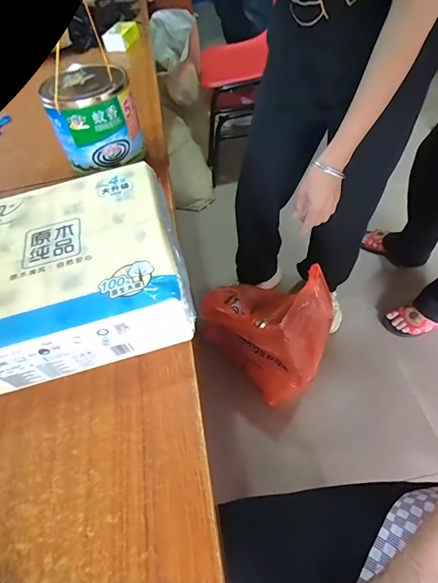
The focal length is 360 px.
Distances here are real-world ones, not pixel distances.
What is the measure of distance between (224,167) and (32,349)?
4.315 feet

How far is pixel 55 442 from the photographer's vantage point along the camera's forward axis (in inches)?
15.18

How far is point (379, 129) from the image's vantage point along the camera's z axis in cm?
71.2

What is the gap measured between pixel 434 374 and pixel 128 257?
91.0cm

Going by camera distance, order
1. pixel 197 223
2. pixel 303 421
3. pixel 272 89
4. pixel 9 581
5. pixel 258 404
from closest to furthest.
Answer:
pixel 9 581, pixel 272 89, pixel 303 421, pixel 258 404, pixel 197 223

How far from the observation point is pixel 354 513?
1.456 feet

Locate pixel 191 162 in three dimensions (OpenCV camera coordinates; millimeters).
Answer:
(-108, -512, 1422)

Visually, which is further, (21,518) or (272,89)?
(272,89)

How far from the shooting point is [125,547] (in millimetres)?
324

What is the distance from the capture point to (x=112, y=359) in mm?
426

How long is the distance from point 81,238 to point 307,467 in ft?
2.39

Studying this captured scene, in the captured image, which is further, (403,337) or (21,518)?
(403,337)

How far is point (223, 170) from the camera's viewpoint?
1.54 meters

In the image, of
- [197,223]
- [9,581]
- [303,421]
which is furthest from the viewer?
[197,223]

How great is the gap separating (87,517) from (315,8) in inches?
26.33

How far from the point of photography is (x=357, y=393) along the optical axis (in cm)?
93.4

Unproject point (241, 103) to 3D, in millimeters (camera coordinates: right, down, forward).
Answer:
(85, -705, 1345)

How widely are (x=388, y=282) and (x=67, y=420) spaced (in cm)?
107.8

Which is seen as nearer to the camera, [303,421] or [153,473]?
[153,473]

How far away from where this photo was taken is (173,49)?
1284mm

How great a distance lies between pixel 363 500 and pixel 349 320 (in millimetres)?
669

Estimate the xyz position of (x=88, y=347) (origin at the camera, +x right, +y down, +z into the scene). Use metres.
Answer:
(-0.144, 0.062, 0.398)

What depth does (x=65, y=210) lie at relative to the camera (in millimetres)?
483
